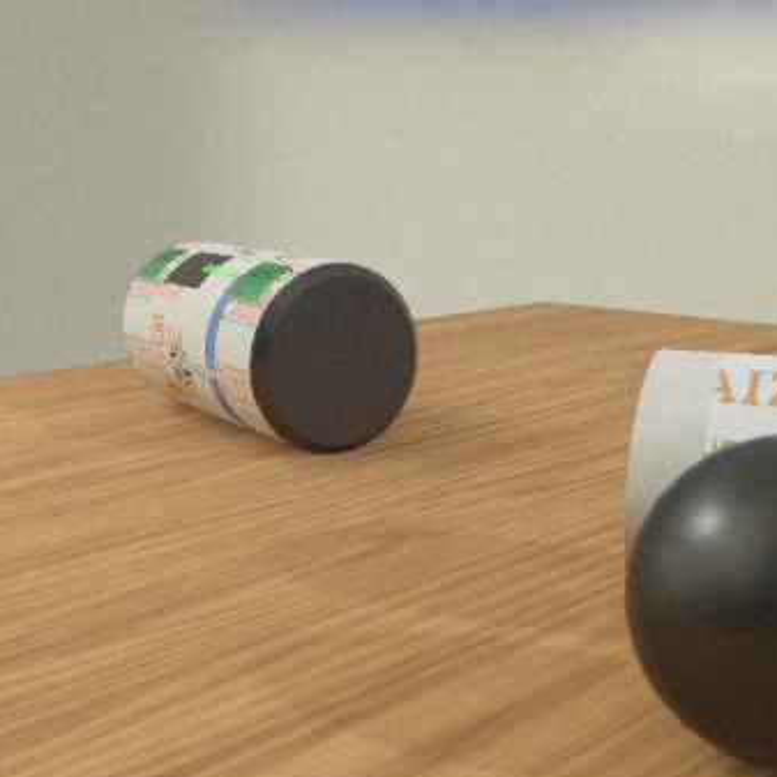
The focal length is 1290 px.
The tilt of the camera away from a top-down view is 80 degrees.
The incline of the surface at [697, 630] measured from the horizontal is 89 degrees.
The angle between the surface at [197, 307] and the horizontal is 64 degrees.
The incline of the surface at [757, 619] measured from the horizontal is 77 degrees.
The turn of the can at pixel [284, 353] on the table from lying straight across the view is 57 degrees.
